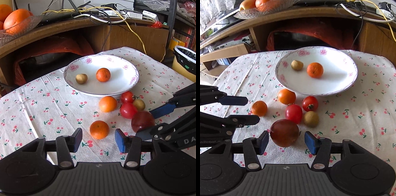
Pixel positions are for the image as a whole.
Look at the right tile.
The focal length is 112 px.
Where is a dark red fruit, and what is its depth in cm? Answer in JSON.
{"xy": [284, 132], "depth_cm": 12.9}
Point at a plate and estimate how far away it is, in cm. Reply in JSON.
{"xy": [344, 89], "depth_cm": 17.1}
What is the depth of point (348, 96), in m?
0.199
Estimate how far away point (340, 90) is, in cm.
17.1
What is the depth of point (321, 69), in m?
0.217
